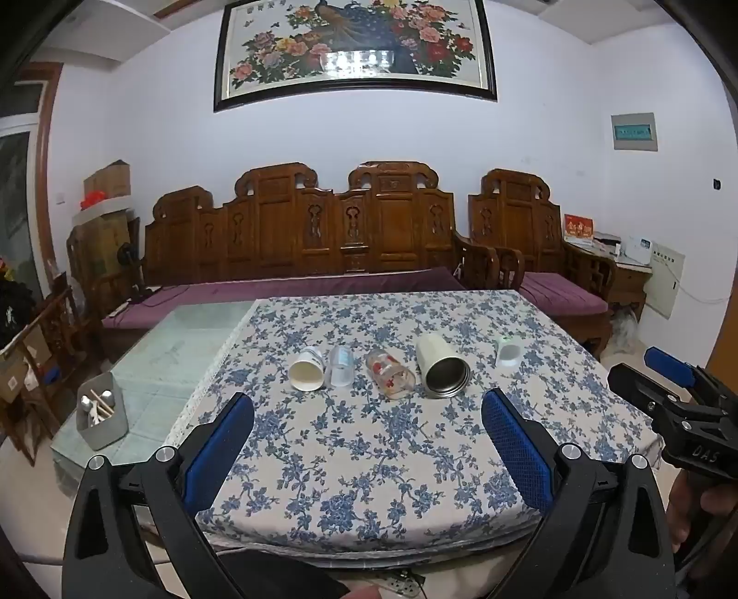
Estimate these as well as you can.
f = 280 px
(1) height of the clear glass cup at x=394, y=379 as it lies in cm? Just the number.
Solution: 6.2
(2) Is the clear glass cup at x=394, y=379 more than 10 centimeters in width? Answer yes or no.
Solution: No
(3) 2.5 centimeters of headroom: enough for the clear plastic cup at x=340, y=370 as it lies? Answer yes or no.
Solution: No
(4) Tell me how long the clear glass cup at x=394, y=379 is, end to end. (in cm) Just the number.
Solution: 11.3
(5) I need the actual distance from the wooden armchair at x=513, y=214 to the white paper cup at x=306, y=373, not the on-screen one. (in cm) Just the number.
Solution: 162.6
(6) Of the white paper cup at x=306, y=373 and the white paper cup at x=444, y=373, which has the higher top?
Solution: white paper cup at x=444, y=373
